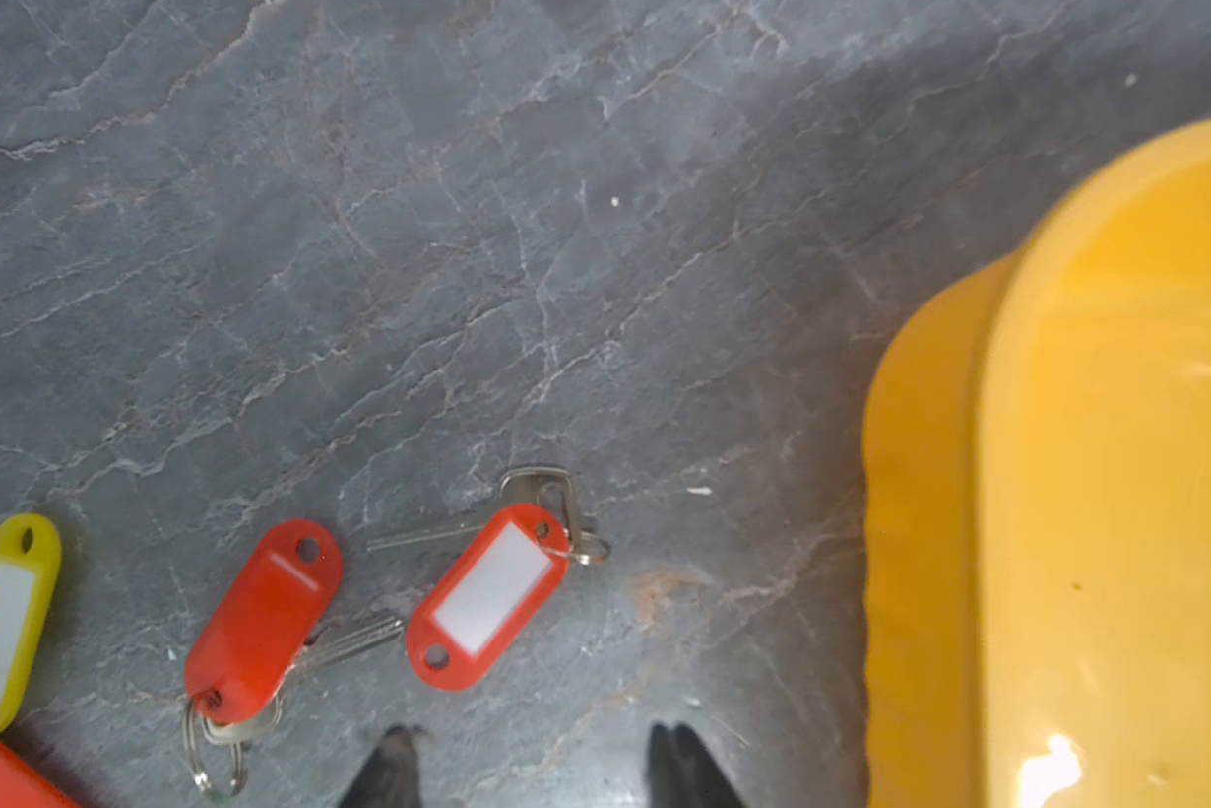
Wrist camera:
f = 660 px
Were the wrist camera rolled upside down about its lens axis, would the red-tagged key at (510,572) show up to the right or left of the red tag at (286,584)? left
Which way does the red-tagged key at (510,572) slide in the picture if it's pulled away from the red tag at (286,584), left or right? right
